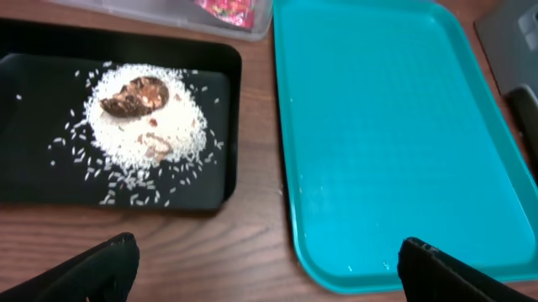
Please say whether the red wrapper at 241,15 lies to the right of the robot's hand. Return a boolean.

False

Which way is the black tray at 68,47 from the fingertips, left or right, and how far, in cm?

21.8 centimetres to the left, more or less.

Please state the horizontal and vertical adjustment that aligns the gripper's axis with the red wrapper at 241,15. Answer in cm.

Go 3.6 centimetres to the left and 7.5 centimetres up.

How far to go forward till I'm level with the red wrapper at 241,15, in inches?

Around 12.2 inches to go.

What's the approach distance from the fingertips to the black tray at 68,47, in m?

Close to 0.241 metres.

